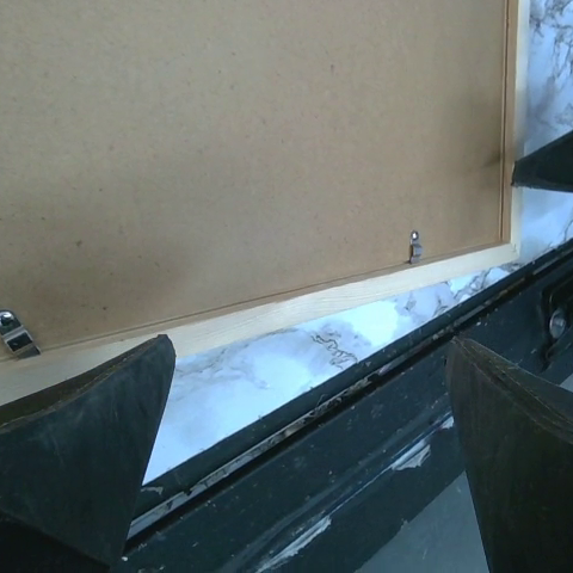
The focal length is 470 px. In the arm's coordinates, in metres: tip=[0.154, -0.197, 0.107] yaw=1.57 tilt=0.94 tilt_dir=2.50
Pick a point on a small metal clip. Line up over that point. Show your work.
Small metal clip: pixel (11, 328)
Where the gripper would land: (193, 307)
Offset right in the image ≈ -0.073 m
Offset up in the image ≈ 0.001 m
Image right, in the arm's axes = (cos(yaw), sin(yaw)) = (cos(1.57), sin(1.57)) = (0.001, 1.000)
Image up, in the arm's axes = (-sin(yaw), cos(yaw)) = (-1.000, 0.001)
Move = offset right · image right + offset up · image up = -0.073 · (0.001, 1.000) + 0.001 · (-1.000, 0.001) = (-0.001, -0.073) m
Target = tip + move = (0.154, -0.197) + (-0.001, -0.073) = (0.153, -0.270) m
Length of the move = √((-0.001)² + (-0.073)²) = 0.073 m
Already lined up (within 0.02 m)? 0.073 ≥ 0.02, so no
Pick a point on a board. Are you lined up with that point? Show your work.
Board: pixel (213, 173)
Where the gripper would land: (193, 307)
Offset right in the image ≈ 0.012 m
Offset up in the image ≈ 0.062 m
Image right, in the arm's axes = (cos(yaw), sin(yaw)) = (cos(1.57), sin(1.57)) = (0.001, 1.000)
Image up, in the arm's axes = (-sin(yaw), cos(yaw)) = (-1.000, 0.001)
Move = offset right · image right + offset up · image up = 0.012 · (0.001, 1.000) + 0.062 · (-1.000, 0.001) = (-0.062, 0.012) m
Target = tip + move = (0.154, -0.197) + (-0.062, 0.012) = (0.092, -0.185) m
Length of the move = √((-0.062)² + 0.012²) = 0.063 m
Lined up (within 0.02 m)? 0.063 ≥ 0.02, so no
